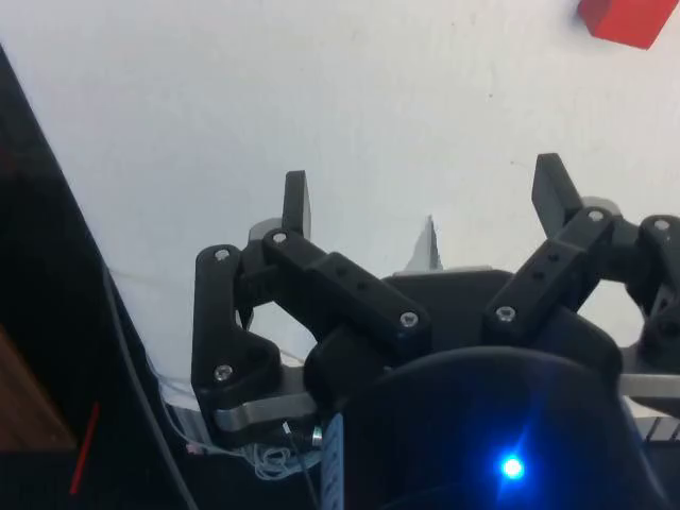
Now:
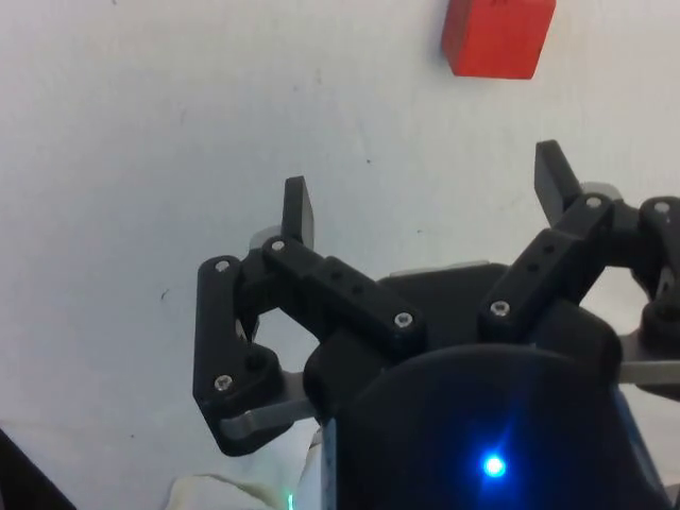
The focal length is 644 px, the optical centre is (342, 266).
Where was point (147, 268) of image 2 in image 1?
[284, 159]
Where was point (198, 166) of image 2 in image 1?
[354, 77]
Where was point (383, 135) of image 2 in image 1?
[511, 75]
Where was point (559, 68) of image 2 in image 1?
[666, 43]
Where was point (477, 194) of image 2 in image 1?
[571, 138]
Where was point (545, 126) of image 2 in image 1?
[641, 89]
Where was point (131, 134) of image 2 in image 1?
[310, 41]
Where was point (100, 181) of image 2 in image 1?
[272, 77]
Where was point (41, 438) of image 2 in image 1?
[145, 295]
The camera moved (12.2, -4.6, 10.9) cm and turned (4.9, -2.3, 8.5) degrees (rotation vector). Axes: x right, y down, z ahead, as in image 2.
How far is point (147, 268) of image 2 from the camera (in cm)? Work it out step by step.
Same point in image 1: (284, 159)
Lens distortion: small
Corrected for the turn = (284, 159) rotated by (-4.9, 2.3, -8.5) degrees = (299, 223)
Shift in x = 299 − 147 = 152 px
Pixels from centre = 299 − 342 = -43 px
Depth = (focal length × move right − pixels from centre × move ahead) / shift = (644 × 12.2 − (-43) × 10.9) / 152 = (7856.8 − (-468.7)) / 152 = 8325.5 / 152 = 54.8 cm
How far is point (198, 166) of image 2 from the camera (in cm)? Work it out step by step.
Same point in image 1: (354, 77)
Lens distortion: small
Corrected for the turn = (354, 77) rotated by (-4.9, 2.3, -8.5) degrees = (356, 134)
Shift in x = 356 − 198 = 158 px
Pixels from centre = 356 − 342 = 14 px
Depth = (focal length × move right − pixels from centre × move ahead) / shift = (644 × 12.2 − 14 × 10.9) / 158 = (7856.8 − 152.6) / 158 = 7704.2 / 158 = 48.8 cm
